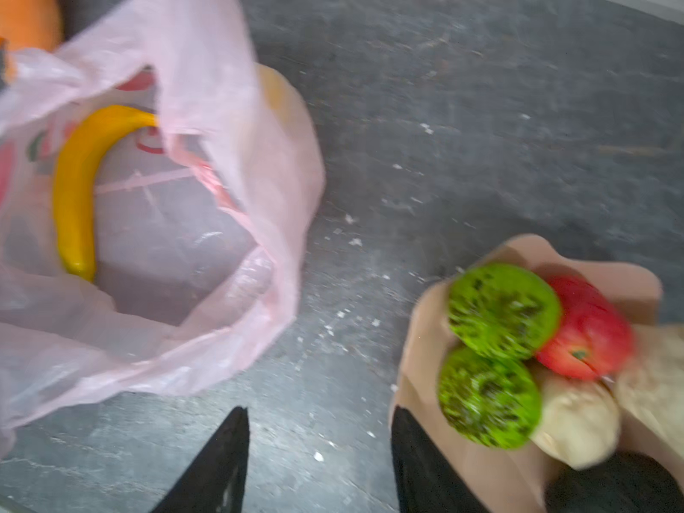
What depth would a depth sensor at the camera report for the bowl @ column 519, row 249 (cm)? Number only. 24.8
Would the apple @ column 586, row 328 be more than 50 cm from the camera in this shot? nope
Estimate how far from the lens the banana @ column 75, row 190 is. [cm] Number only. 28.0
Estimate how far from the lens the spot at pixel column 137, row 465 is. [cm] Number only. 27.1
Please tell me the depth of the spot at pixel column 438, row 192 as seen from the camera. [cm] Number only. 31.9
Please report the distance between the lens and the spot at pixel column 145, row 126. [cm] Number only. 31.1
